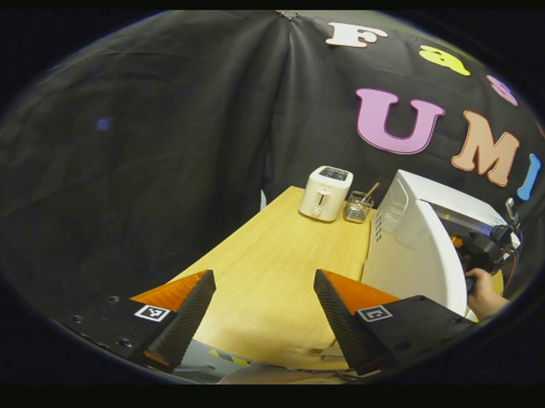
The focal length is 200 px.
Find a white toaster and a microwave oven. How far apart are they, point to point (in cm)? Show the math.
White toaster: at (325, 192), depth: about 53.8 cm
Microwave oven: at (426, 222), depth: about 22.0 cm
Offset in the image plane: about 9.5 cm
Depth offset = 53.8 - 22.0 = 31.8 cm
Distance = sqrt(offset in the image plane^2 + depth offset^2) = sqrt(9.5^2 + 31.8^2) = 33.2 cm
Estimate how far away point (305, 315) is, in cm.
29.3
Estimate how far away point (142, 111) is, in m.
0.330
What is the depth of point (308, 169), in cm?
76.5
